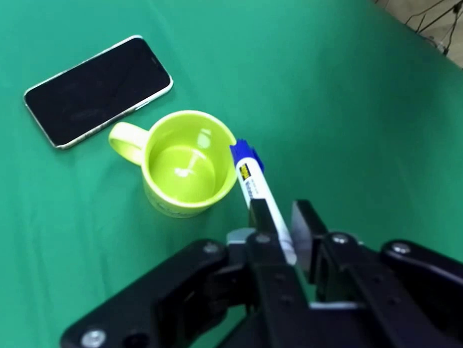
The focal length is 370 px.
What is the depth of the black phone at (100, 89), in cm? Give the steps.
Real size ≈ 14.7 cm
Edges: (38, 124), (156, 58)
Size in the image = √((156 - 38)² + (124 - 58)²) = 135 px
Distance = focal length · real size / size in the image = 370 · 14.7 / 135 = 40.3 cm
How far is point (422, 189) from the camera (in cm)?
45.6
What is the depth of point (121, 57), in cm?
41.0
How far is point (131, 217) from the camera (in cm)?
38.4
